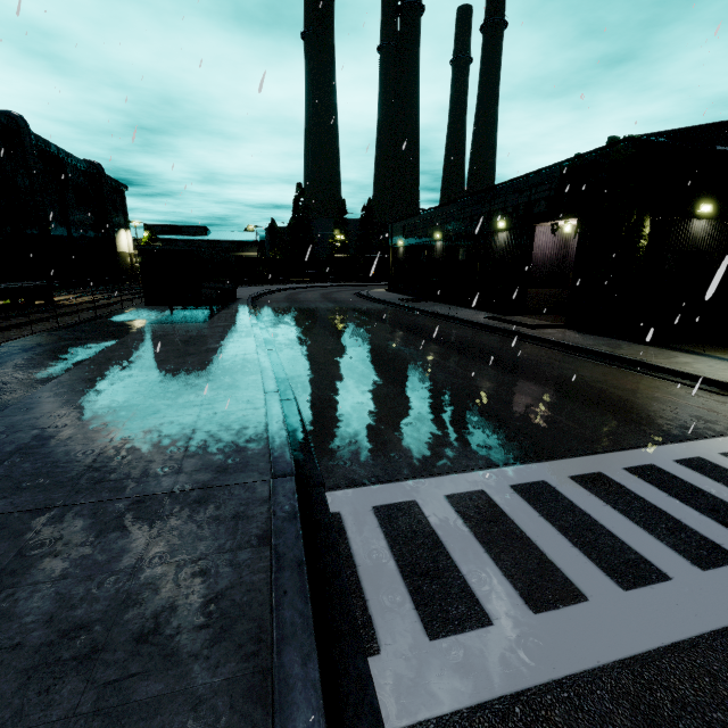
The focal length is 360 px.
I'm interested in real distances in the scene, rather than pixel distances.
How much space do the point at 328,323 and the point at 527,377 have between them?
12274 mm

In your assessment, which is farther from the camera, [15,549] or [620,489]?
[620,489]

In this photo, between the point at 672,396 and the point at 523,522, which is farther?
the point at 672,396

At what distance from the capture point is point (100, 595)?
10.6 feet

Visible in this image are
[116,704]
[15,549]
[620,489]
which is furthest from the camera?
[620,489]

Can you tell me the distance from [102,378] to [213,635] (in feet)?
28.6

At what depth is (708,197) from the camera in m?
16.0

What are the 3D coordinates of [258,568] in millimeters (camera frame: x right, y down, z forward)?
(-1022, 1984, 3537)

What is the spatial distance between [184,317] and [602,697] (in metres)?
21.8

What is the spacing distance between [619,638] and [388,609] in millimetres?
2012

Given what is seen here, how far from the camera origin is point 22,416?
695cm

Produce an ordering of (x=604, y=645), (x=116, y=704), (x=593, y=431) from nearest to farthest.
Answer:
1. (x=116, y=704)
2. (x=604, y=645)
3. (x=593, y=431)

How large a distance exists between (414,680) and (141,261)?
19676 mm

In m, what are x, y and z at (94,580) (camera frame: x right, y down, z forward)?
(-2.50, 2.01, 3.38)

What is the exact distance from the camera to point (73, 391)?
8.34 metres

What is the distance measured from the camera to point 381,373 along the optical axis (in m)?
11.0

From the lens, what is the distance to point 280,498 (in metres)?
4.56

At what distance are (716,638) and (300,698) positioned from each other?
3.58 meters

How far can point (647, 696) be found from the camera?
8.99 feet

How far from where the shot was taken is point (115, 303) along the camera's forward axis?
26641mm

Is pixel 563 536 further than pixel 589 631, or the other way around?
pixel 563 536

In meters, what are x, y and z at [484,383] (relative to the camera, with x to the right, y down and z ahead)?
(3.33, 0.55, 10.11)

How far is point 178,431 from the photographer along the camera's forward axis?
21.0 feet
